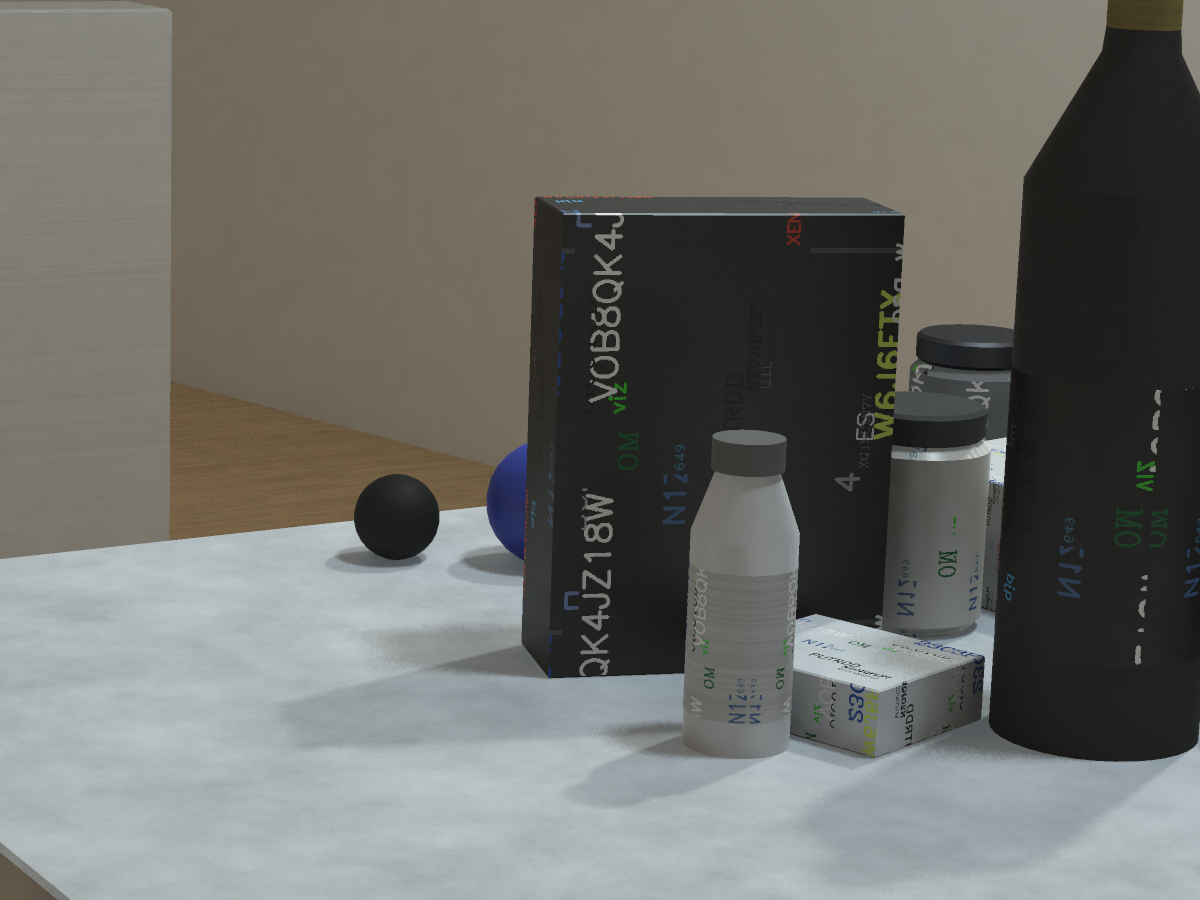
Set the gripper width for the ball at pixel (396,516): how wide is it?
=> 0.04 m
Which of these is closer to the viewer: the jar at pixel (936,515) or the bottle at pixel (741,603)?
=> The bottle
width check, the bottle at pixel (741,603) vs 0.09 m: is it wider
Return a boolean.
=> False
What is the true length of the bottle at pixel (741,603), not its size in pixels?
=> 0.13 m
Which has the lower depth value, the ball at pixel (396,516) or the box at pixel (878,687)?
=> The box
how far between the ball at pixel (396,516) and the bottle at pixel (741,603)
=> 0.33 m
